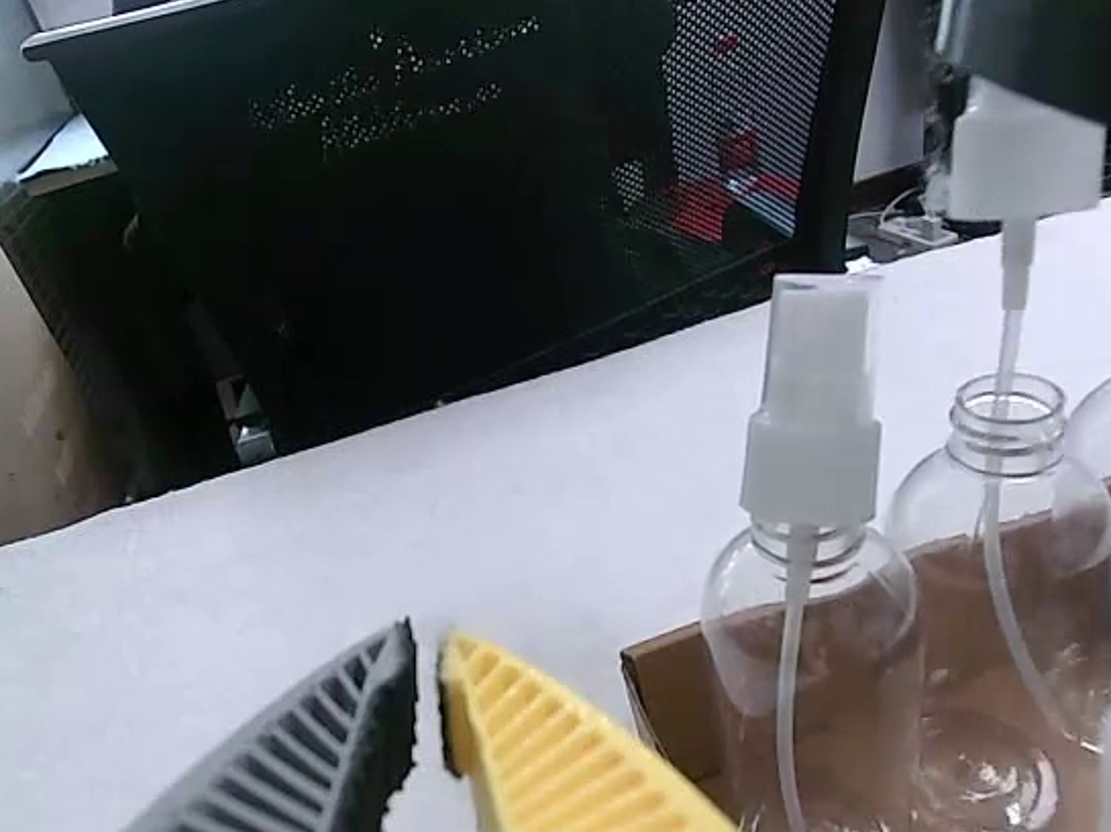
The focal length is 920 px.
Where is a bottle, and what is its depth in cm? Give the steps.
Position in the image: (810, 596)
Opposite edges: (704, 606), (913, 588)
Span in pixels = √((913 - 704)² + (606 - 588)²) = 210 px
True span ≈ 4.0 cm
Distance = focal length · true span / span in pixels = 920 · 4.0 / 210 = 17.5 cm
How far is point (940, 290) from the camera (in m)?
0.450
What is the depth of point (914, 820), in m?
0.231
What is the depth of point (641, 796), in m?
0.099
